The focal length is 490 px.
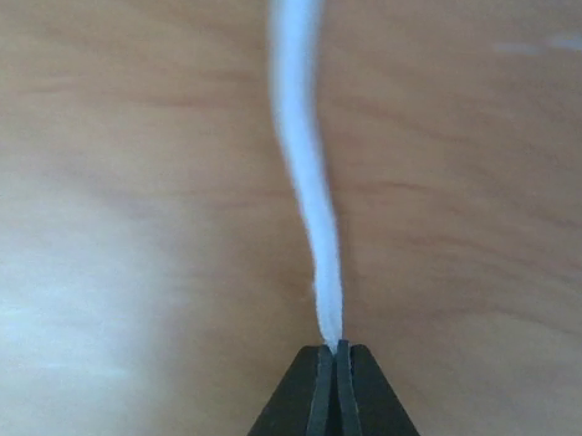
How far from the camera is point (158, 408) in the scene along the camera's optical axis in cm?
10.3

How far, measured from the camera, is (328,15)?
0.096m

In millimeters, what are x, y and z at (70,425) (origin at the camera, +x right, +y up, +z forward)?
(-44, -42, 103)

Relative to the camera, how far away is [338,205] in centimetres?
9.9

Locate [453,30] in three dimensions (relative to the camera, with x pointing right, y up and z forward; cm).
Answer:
(3.3, 3.9, 9.6)

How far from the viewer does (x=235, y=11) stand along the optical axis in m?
0.095

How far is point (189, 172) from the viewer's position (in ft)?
0.323

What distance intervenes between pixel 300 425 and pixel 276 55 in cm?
6.8

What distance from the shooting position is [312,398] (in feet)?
0.240

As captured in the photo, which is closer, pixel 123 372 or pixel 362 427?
pixel 362 427

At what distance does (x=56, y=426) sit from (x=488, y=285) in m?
0.093

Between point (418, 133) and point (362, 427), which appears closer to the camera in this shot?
point (362, 427)

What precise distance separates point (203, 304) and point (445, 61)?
70 mm

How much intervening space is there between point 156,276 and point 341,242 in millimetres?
38

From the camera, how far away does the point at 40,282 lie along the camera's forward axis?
0.100 metres

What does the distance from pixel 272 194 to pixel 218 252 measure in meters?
0.016

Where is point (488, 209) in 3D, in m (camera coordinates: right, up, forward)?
(0.042, 0.002, 0.100)

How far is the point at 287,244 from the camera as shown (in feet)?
0.328

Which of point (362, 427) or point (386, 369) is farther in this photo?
point (386, 369)

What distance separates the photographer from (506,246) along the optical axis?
0.100 meters
